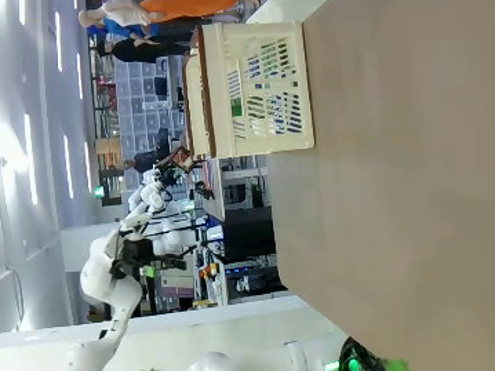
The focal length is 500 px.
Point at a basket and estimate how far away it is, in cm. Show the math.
Location: (262, 93)
Endpoints: (251, 24), (265, 153)
Size in the image = √((265 − 251)² + (153 − 24)²) = 130 px
Actual size ≈ 23.3 cm
Distance = focal length × actual size / size in the image = 500 × 23.3 / 130 = 89.6 cm
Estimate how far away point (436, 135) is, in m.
0.51
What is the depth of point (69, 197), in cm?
546.1
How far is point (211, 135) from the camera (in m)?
0.86
